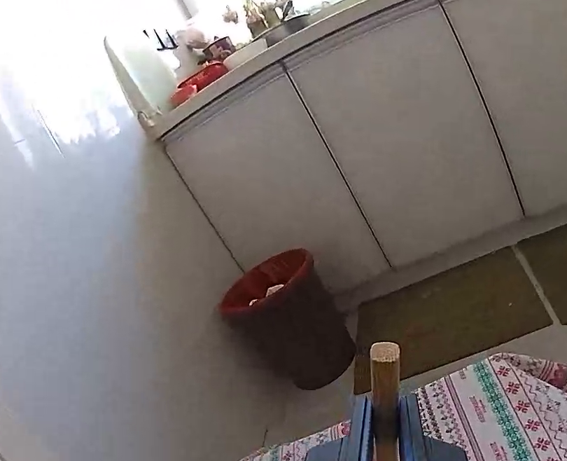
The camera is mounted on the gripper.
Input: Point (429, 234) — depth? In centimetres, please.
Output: 112.1
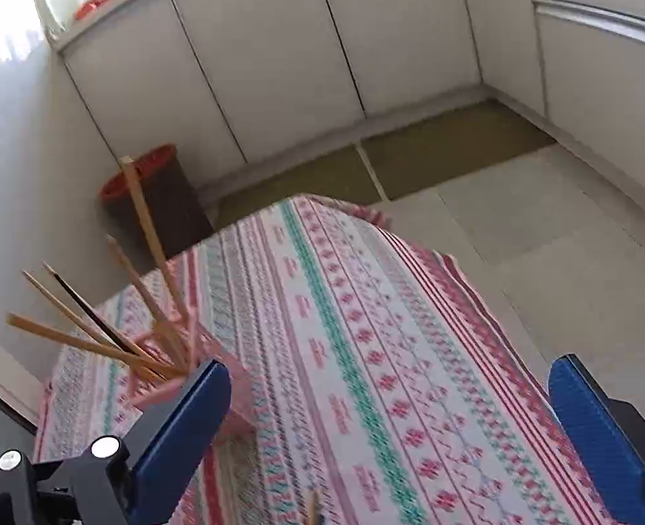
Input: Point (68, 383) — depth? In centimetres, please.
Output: 50.1
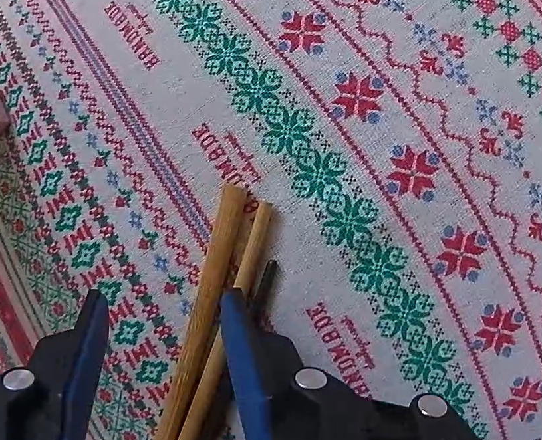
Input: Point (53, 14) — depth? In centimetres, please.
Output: 15.5
